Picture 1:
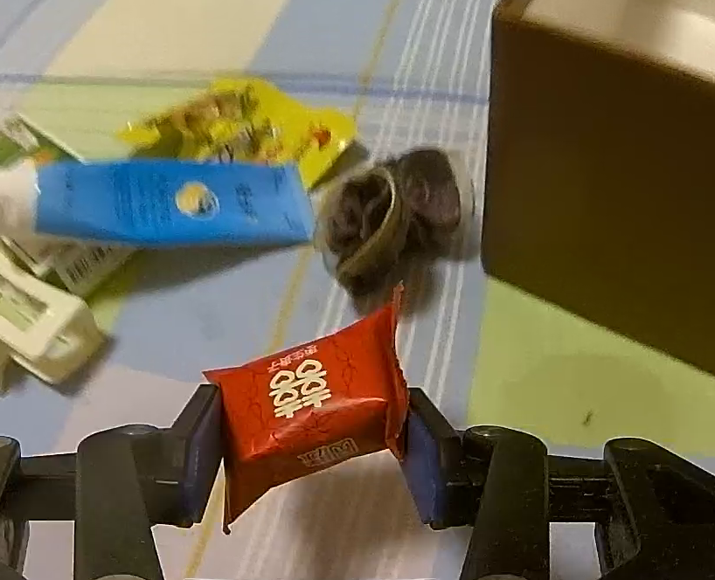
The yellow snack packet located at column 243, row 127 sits 30.2 centimetres from the camera.
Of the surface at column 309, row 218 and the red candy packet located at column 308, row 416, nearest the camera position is the red candy packet located at column 308, row 416.
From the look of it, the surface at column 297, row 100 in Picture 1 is 33.1 centimetres from the camera.
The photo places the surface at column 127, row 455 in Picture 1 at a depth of 9.0 centimetres.
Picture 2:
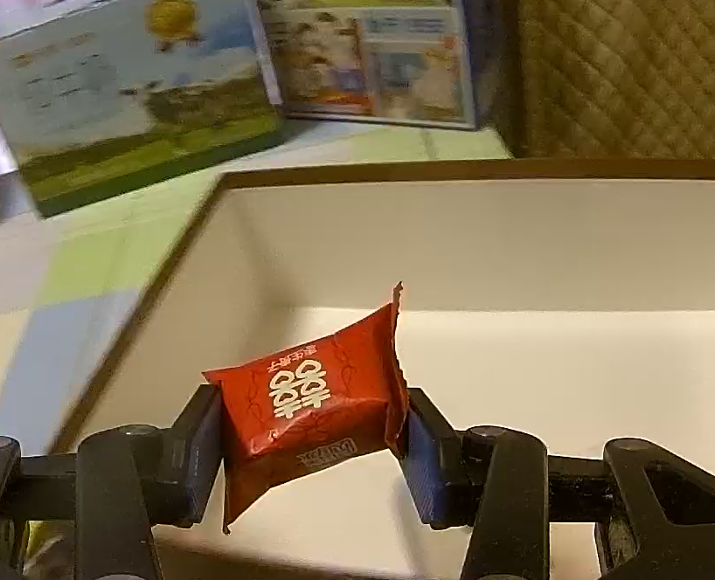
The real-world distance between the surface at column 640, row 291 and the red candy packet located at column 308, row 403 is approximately 33.2 centimetres.
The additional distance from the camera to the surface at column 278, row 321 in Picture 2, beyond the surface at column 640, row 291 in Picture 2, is 6.6 centimetres.
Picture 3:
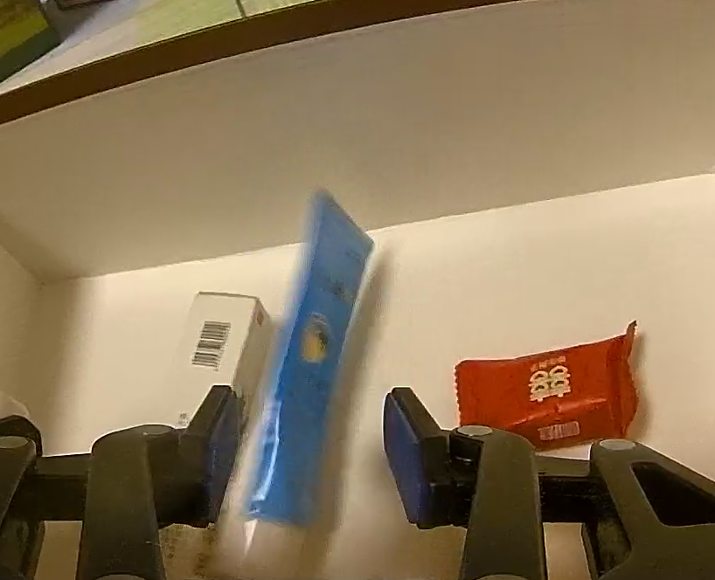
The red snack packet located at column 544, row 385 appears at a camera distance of 21.0 centimetres.
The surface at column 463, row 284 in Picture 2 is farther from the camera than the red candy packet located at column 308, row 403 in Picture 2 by 29.5 centimetres.
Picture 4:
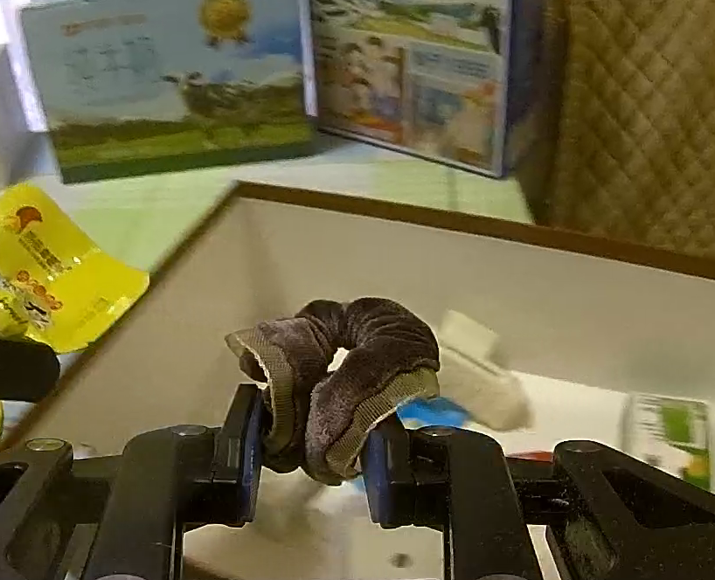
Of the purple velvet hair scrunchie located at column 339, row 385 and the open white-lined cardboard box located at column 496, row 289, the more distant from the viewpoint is the open white-lined cardboard box.
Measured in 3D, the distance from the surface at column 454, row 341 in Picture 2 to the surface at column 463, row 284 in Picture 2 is 3.8 centimetres.
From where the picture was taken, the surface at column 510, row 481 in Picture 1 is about 8.4 centimetres away.
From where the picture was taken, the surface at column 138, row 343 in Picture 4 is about 34.4 centimetres away.
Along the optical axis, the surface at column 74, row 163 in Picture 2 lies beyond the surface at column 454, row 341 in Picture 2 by 17.7 centimetres.
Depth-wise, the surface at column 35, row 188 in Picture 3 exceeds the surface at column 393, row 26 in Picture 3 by 5.2 centimetres.
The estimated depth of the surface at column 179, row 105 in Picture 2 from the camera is 59.7 centimetres.
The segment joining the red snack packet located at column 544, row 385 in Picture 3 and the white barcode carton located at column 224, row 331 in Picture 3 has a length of 11.3 centimetres.
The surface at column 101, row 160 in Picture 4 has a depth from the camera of 63.6 centimetres.
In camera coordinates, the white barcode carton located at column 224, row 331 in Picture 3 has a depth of 23.1 centimetres.
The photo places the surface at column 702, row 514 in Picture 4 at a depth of 7.1 centimetres.
